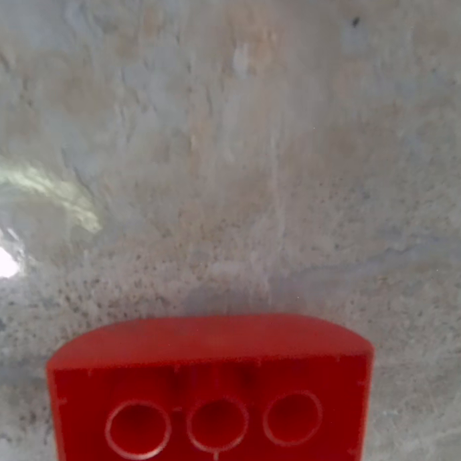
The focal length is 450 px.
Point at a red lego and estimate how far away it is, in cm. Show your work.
Position in the image: (214, 403)
Edges: (53, 420), (368, 388)
Span in pixels = √((368 − 53)² + (420 − 388)²) = 317 px
Physical span ≈ 6.1 cm
Distance from the camera = focal length × physical span ÷ span in pixels = 450 × 6.1 ÷ 317 = 8.7 cm
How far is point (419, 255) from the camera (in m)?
0.111
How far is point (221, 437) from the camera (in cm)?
8.9
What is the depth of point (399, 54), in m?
0.096
